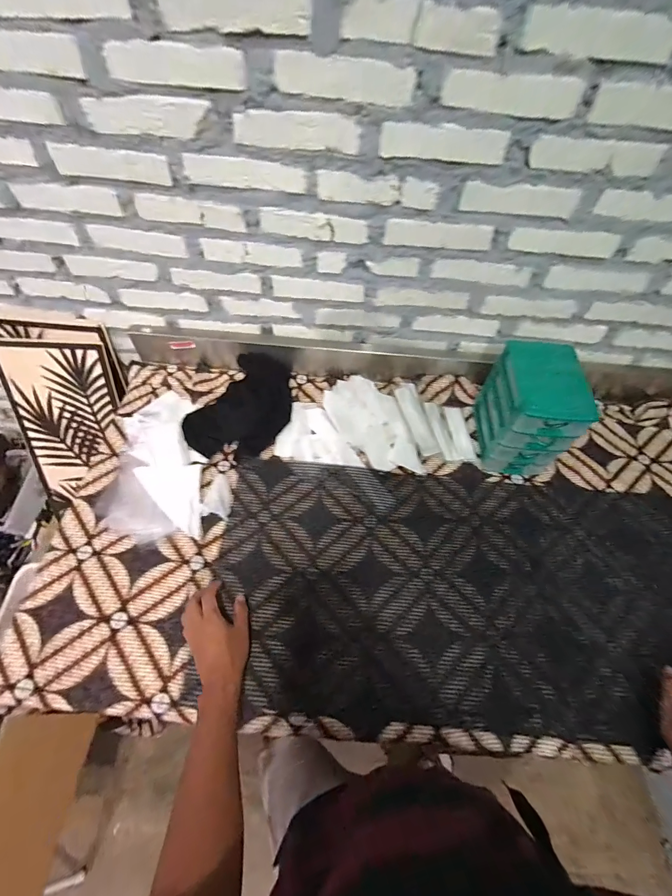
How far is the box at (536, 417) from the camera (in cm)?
77.6
